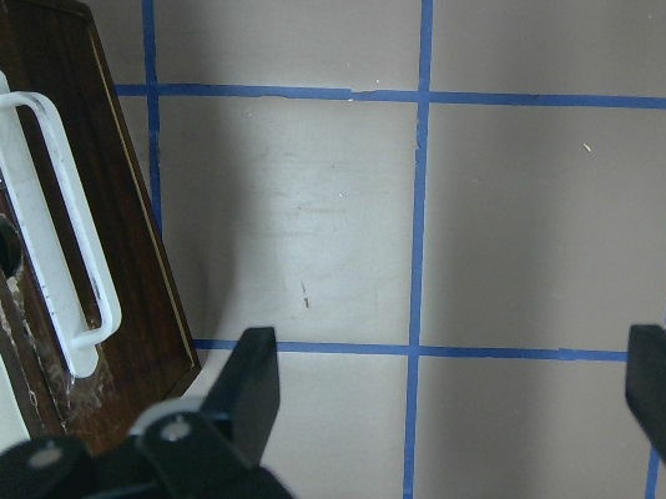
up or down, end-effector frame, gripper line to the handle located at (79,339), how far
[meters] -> down by 0.096
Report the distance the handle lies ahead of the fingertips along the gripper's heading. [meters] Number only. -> 0.194
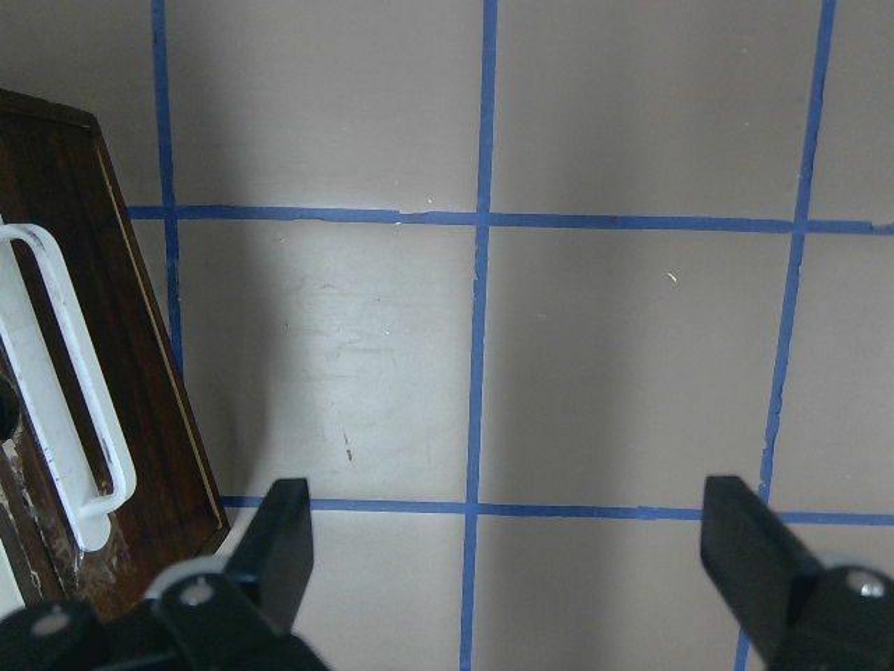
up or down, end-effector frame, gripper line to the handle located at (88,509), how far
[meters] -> down by 0.101
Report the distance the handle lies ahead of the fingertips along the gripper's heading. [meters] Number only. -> 0.184
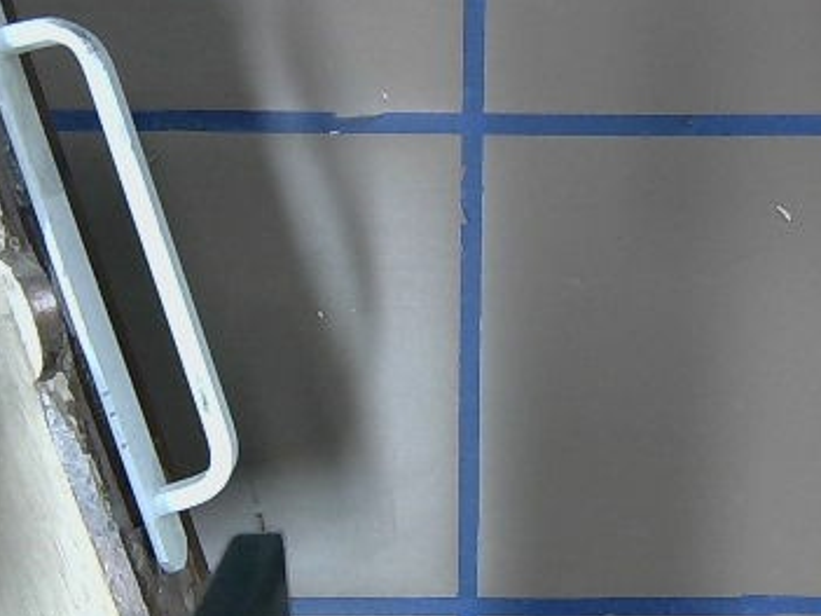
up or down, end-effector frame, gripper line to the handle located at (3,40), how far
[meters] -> up by 0.082
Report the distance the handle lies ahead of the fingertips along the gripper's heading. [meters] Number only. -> 0.207
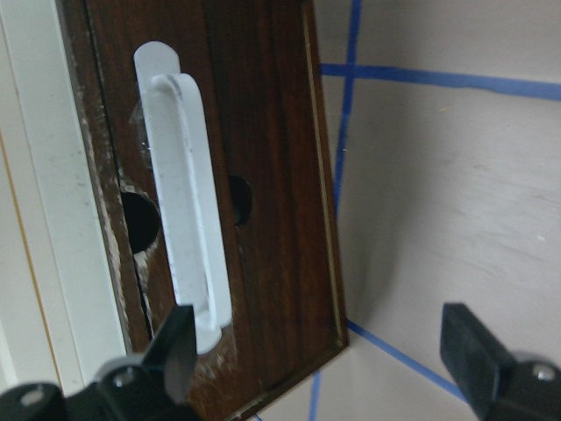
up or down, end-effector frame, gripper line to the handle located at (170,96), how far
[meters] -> up by 0.087
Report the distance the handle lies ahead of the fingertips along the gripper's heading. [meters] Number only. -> 0.112
